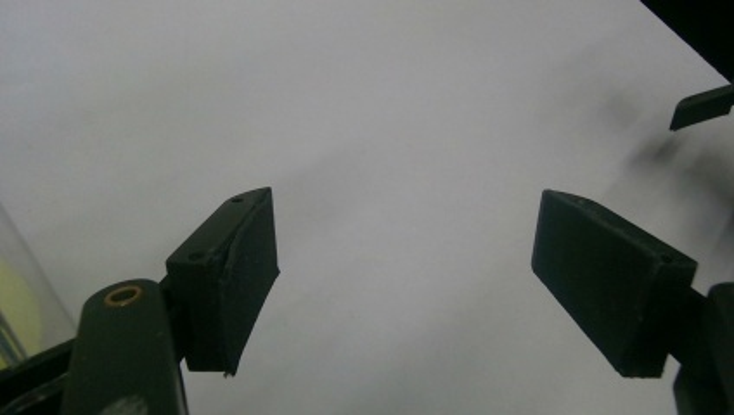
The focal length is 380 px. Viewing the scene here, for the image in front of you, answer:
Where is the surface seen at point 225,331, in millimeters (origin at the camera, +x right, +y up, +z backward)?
(-26, -23, -69)

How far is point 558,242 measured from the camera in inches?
3.77

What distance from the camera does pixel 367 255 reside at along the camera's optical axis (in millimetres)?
201

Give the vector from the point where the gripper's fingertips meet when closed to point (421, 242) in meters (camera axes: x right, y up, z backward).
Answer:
(0.021, -0.018, -0.102)

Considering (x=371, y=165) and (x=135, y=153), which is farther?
(x=371, y=165)

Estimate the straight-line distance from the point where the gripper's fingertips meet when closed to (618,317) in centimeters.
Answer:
5.8

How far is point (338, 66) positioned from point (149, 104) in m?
0.12

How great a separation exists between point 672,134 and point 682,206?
7.7 centimetres

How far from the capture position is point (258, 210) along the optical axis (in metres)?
0.09

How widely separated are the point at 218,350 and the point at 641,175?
34.2 cm

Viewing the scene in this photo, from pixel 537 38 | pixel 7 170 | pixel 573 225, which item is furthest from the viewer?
pixel 537 38

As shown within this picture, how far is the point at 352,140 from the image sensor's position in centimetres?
22.6

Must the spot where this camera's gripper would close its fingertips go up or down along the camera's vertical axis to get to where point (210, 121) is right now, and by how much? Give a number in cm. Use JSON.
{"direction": "up", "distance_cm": 4.9}

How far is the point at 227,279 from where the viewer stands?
69 millimetres

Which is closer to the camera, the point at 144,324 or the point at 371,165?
the point at 144,324

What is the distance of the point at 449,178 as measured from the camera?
0.780 feet

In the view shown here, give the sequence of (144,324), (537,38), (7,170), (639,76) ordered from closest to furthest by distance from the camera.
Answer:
(144,324) → (7,170) → (537,38) → (639,76)

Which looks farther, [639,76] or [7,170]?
[639,76]

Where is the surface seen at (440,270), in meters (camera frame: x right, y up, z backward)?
(0.041, -0.035, -0.210)

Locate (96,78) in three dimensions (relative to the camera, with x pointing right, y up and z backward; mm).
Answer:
(-141, 67, -194)

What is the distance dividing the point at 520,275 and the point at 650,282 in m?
0.16

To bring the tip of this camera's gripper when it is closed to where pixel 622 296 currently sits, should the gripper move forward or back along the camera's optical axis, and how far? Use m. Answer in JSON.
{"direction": "back", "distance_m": 0.035}

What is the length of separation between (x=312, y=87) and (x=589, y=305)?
0.20 meters

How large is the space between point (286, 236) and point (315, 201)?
0.084 ft

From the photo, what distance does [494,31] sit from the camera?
0.31m

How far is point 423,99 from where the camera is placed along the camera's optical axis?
25.8 centimetres

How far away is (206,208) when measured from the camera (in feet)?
0.60
